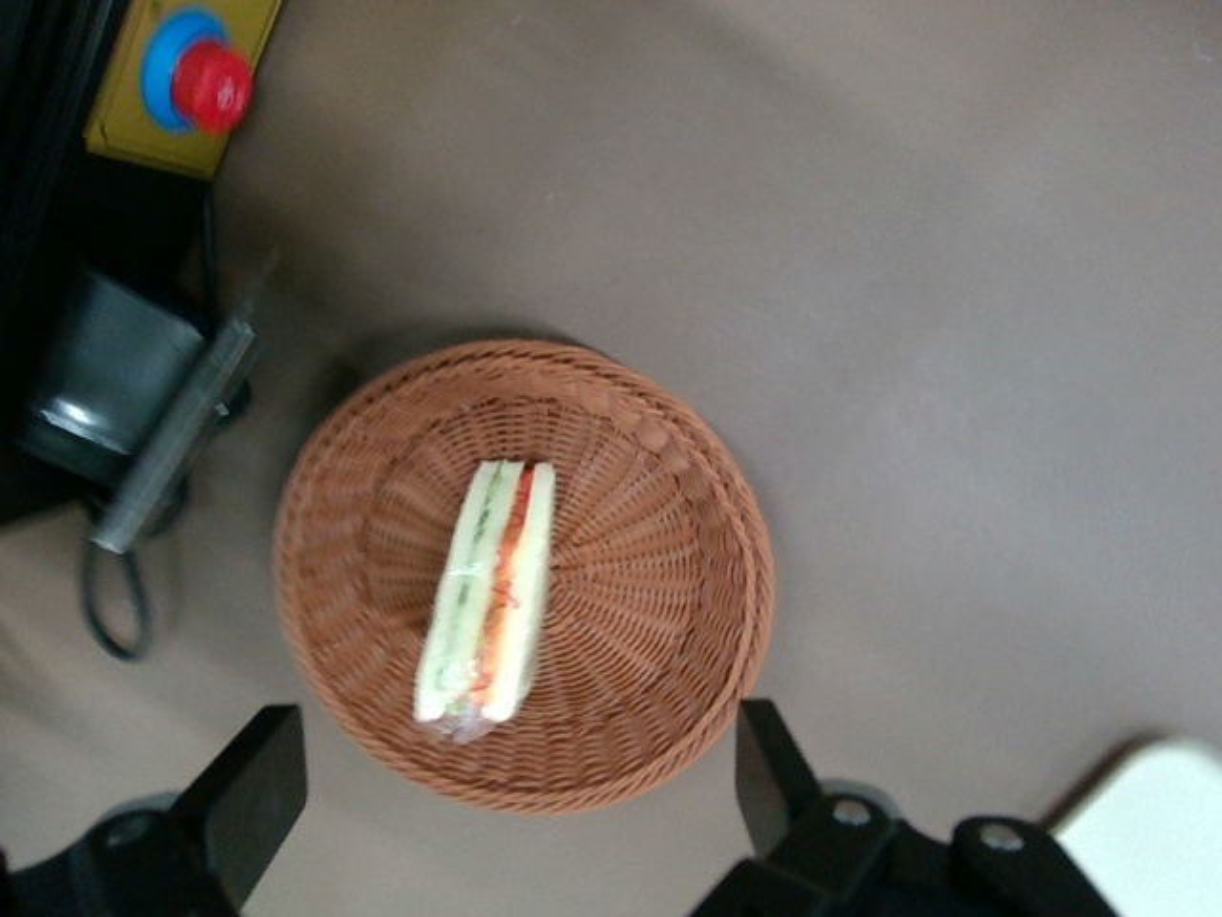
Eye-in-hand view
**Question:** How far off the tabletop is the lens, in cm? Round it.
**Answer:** approx. 45 cm

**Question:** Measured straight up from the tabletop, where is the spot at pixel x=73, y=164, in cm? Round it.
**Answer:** approx. 12 cm

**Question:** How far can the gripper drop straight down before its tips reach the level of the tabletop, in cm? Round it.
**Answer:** approx. 30 cm

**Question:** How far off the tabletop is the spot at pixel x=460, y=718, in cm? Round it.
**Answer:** approx. 13 cm

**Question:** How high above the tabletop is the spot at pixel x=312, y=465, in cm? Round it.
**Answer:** approx. 6 cm

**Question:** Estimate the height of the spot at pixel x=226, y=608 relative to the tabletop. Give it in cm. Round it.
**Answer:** approx. 0 cm

